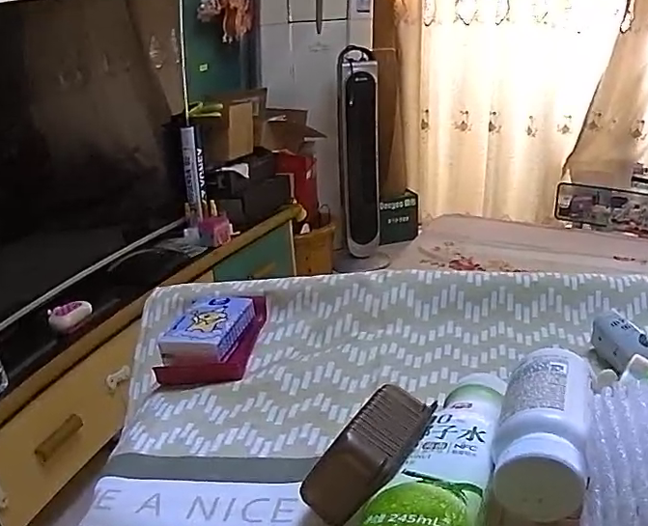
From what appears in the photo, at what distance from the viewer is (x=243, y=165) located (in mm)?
2163

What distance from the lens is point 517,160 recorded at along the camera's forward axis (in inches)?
110.32

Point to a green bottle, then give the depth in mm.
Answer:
(430, 514), 211 mm

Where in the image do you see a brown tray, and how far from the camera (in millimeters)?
[367,456], 247 millimeters

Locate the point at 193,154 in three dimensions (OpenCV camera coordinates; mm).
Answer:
(-458, -379, 2004)

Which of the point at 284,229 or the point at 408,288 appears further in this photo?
the point at 284,229

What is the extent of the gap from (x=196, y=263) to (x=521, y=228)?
145.1 centimetres

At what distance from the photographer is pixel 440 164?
294.6 cm

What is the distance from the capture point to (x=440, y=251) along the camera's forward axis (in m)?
2.272

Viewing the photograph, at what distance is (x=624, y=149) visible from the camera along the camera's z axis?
2582 mm

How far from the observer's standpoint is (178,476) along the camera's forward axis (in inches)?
13.21

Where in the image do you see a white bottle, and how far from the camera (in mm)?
(546, 432), 225 mm

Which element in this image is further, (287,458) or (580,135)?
(580,135)

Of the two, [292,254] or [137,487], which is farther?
[292,254]

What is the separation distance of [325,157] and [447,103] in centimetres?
72.1

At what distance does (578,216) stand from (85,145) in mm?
2017

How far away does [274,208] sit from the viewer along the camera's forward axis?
7.412ft

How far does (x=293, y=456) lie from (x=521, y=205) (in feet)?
8.952

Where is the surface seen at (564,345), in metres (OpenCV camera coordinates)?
(0.186, 0.061, 0.432)

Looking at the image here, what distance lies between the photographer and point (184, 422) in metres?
0.389
